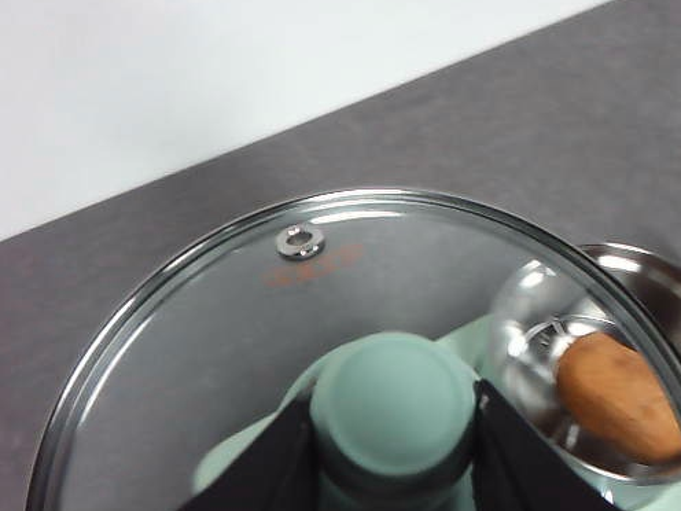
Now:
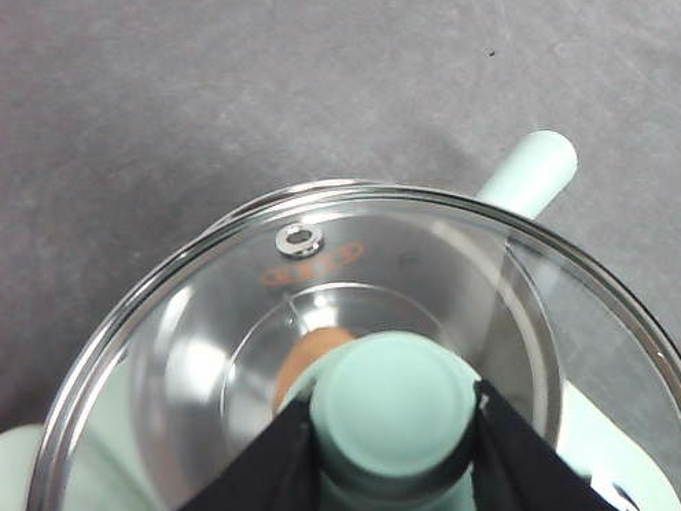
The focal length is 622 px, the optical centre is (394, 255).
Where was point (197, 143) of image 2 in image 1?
hidden
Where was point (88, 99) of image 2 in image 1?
[415, 176]
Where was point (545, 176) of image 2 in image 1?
out of view
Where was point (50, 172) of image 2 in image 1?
hidden
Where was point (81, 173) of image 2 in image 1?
hidden
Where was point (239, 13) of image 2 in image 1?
[518, 132]
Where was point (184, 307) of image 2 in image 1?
[566, 281]
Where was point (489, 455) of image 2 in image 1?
on the gripper
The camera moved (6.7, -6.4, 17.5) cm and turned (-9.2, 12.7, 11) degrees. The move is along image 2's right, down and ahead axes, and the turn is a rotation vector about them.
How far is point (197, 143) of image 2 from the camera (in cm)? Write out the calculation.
Match in image 1: hidden, so can't triangulate
Estimated depth ~ 42.5 cm
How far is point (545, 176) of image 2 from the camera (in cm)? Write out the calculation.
Match in image 1: out of view, so can't triangulate
Estimated depth ~ 30.2 cm
